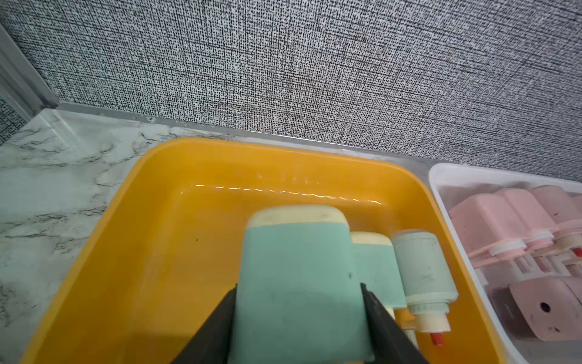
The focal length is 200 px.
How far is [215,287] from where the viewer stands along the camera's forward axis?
0.219 metres

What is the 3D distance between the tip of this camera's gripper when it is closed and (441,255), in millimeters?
169

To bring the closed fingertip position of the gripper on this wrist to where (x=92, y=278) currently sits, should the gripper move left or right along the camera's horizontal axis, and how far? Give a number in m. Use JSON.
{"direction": "left", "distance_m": 0.165}

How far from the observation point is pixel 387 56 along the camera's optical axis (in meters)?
0.332

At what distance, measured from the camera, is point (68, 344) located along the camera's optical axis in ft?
0.475

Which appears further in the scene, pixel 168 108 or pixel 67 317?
pixel 168 108

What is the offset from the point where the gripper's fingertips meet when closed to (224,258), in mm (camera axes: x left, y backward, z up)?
(85, -142, -29)

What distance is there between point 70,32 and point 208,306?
418 millimetres

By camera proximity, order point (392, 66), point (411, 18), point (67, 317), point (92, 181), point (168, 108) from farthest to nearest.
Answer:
1. point (168, 108)
2. point (392, 66)
3. point (411, 18)
4. point (92, 181)
5. point (67, 317)

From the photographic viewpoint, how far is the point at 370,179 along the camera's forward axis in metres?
0.296

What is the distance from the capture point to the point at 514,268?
0.937 feet

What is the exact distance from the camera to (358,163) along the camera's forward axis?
0.915ft

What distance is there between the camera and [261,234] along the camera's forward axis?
8.1 centimetres

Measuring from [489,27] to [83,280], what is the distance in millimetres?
565

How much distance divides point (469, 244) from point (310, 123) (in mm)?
307

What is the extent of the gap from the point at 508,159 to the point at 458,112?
20.2cm

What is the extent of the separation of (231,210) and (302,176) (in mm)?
107

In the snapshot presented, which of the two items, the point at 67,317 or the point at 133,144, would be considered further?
the point at 133,144

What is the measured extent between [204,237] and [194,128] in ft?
0.692

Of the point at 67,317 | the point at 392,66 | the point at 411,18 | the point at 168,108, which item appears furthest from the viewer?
the point at 168,108

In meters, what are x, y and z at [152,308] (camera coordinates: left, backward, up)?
(0.144, -0.201, -0.114)

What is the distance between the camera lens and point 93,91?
350 mm

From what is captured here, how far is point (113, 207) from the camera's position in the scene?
0.183 m

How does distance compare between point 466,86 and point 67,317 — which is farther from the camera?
point 466,86

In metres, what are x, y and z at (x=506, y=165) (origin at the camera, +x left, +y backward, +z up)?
(-0.500, -0.484, 0.046)

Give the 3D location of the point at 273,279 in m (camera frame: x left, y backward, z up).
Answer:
(0.009, -0.073, -0.032)

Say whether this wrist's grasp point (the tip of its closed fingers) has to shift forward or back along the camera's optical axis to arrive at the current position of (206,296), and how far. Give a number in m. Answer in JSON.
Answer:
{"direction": "forward", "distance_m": 0.118}
